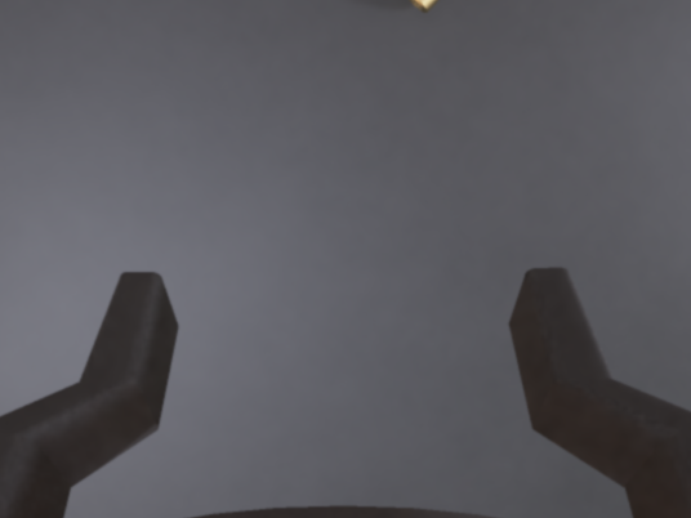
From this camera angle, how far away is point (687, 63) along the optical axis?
0.358 meters

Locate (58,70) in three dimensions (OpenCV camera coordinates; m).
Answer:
(-0.155, -0.102, 0.340)

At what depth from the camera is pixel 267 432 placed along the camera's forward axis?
0.421 meters

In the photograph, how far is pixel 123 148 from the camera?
14.00 inches

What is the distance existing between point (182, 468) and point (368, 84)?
0.907 feet

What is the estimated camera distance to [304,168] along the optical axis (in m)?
0.365

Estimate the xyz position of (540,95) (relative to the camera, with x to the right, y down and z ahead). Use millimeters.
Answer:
(108, -91, 359)

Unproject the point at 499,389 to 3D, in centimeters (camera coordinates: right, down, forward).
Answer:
(10.0, 8.5, 41.9)

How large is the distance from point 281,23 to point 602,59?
176 mm

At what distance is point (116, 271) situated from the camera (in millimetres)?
379

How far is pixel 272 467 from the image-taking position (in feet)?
1.410

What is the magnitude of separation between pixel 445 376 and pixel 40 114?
28.8 centimetres

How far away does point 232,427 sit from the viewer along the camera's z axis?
418 mm

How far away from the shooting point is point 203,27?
0.337 metres

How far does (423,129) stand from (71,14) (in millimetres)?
199

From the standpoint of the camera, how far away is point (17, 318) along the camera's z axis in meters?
0.385

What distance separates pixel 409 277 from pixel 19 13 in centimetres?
26.0
